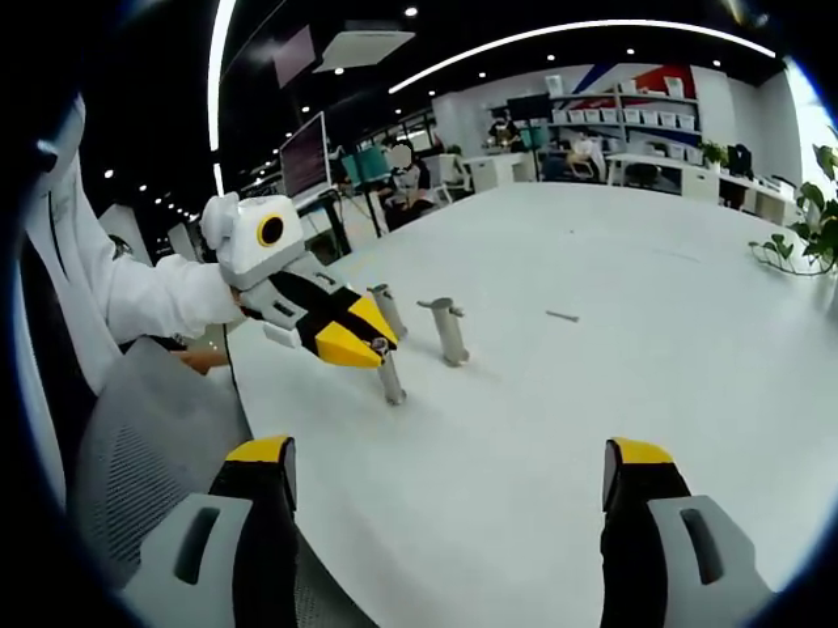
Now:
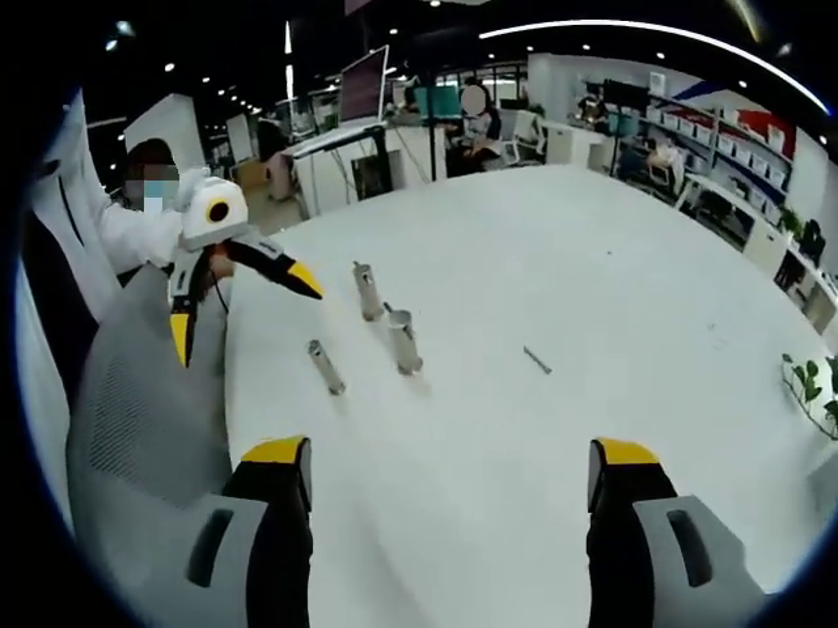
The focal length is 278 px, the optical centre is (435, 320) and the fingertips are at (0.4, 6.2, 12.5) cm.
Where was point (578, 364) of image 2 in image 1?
[593, 307]
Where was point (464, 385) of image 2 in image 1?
[514, 353]
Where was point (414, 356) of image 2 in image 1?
[460, 347]
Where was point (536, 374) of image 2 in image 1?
[566, 325]
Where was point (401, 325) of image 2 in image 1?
[445, 309]
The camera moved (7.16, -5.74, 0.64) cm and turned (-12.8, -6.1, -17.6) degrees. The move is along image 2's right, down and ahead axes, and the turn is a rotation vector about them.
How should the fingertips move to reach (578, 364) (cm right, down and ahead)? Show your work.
Same point in image 1: (593, 307)
Lens distortion: too large to triangulate
Estimated depth ≈ 24.9 cm
Right of the camera ≈ 14.2 cm
Down from the camera ≈ 4.4 cm
Offset = (right, down, depth) − fingertips = (14.2, 4.4, 24.9) − (0.4, 6.2, 12.5) = (13.8, -1.8, 12.4) cm
Between the fingers? no
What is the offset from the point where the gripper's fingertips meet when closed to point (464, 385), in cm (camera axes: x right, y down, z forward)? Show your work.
Same point in image 1: (514, 353)
Lens distortion: small
With the camera's turn undone = (514, 353) rotated by (12.8, 6.1, 17.6) degrees = (541, 319)
Disparity in x = 541 − 464 = 77 px
Pixels from centre = 541 − 435 = 106 px
Depth = (focal length × move right − pixels from centre × move ahead) ÷ disparity = (278 × 7.16 − 106 × 0.64) ÷ 77 = (1990.48 − 67.84) ÷ 77 = 1922.64 ÷ 77 = 25.0 cm
Right of the camera ≈ 2.6 cm
Down from the camera ≈ 6.0 cm
Offset = (right, down, depth) − fingertips = (2.6, 6.0, 25.0) − (0.4, 6.2, 12.5) = (2.2, -0.2, 12.5) cm
Between the fingers? no
